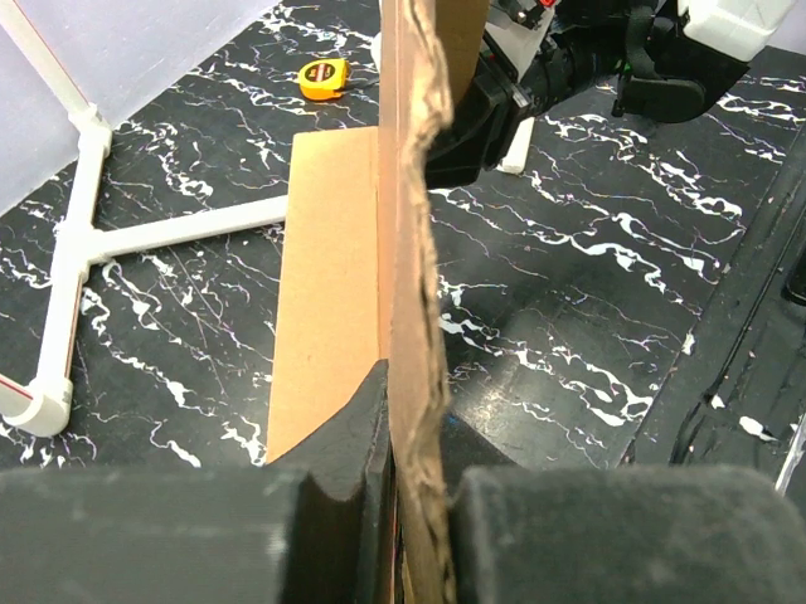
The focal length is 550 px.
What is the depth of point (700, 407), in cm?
44.0
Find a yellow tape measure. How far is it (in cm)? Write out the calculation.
Position in the image: (320, 78)
Endpoints: (297, 81), (345, 78)
Apparent span = √((345 − 297)² + (81 − 78)²) = 48 px
Physical span ≈ 6.0 cm
Distance = focal length × physical span / apparent span = 550 × 6.0 / 48 = 68.8 cm
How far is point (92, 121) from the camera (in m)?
0.646
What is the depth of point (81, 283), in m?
0.551
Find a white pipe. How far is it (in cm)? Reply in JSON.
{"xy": [253, 214], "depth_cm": 56.1}
